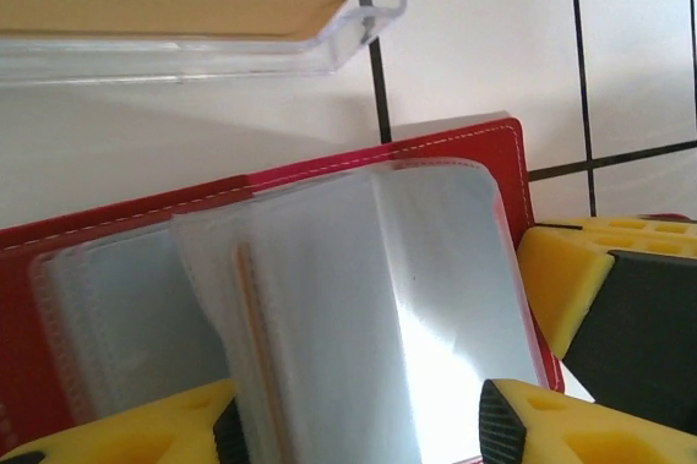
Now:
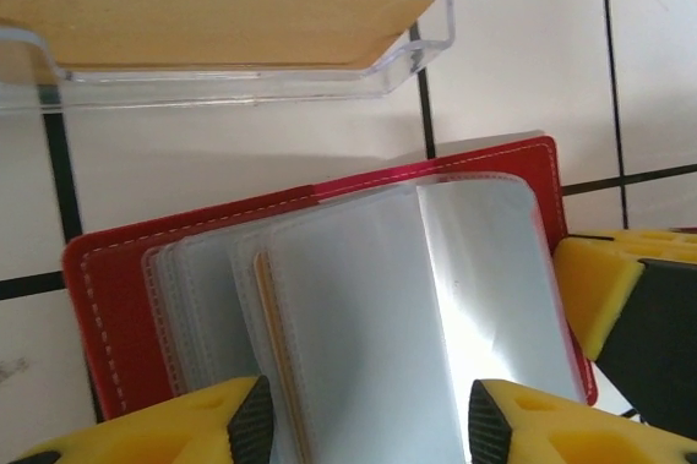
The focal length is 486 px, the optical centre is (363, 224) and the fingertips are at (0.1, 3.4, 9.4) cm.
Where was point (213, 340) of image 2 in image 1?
[119, 359]
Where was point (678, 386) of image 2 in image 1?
[648, 384]
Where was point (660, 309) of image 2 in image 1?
[630, 303]
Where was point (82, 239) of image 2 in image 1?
out of view
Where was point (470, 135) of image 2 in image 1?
[428, 117]
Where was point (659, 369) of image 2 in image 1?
[629, 366]
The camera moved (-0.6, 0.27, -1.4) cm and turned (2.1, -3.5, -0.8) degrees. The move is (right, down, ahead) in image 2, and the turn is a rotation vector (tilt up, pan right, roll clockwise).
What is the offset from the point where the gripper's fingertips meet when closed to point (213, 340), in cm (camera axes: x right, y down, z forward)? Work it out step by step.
In image 1: (119, 359)
Lens distortion: small
Without the rotation = (119, 359) rotated by (-2.1, 3.5, 0.8) degrees = (151, 371)
Parallax in x = 151 − 213 = -62 px
Pixels from centre = 151 − 363 = -212 px
Depth = (focal length × move right − pixels from centre × move ahead) ÷ parallax = (486 × (-0.6) − (-212) × (-1.4)) ÷ (-62) = (-291.6 − 296.8) ÷ (-62) = -588.4 ÷ (-62) = 9.5 cm
Right of the camera = (x − centre x) × depth ÷ focal length = (213 − 363) × 9.5 ÷ 486 = -2.9 cm
Down from the camera = (y − centre y) × depth ÷ focal length = (340 − 224) × 9.5 ÷ 486 = 2.3 cm
From the fingertips = (right, down, depth) − fingertips = (-2.9, 2.3, 9.5) − (0.1, 3.4, 9.4) = (-3.0, -1.1, 0.1) cm
Between the fingers? maybe
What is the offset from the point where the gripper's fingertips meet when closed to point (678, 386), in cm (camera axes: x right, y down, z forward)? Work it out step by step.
In image 1: (648, 384)
Lens distortion: small
Without the rotation = (648, 384) rotated by (-2.1, 3.5, 0.8) degrees = (691, 415)
Parallax in y = 415 − 386 = 29 px
Pixels from centre = 415 − 224 = 191 px
Depth = (focal length × move down − pixels from centre × move ahead) ÷ parallax = (486 × 0.27 − 191 × (-1.4)) ÷ 29 = (131.22 − (-267.4)) ÷ 29 = 398.62 ÷ 29 = 13.7 cm
Right of the camera = (x − centre x) × depth ÷ focal length = (678 − 363) × 13.7 ÷ 486 = 8.9 cm
Down from the camera = (y − centre y) × depth ÷ focal length = (386 − 224) × 13.7 ÷ 486 = 4.6 cm
From the fingertips = (right, down, depth) − fingertips = (8.9, 4.6, 13.7) − (0.1, 3.4, 9.4) = (8.8, 1.2, 4.3) cm
Between the fingers? no
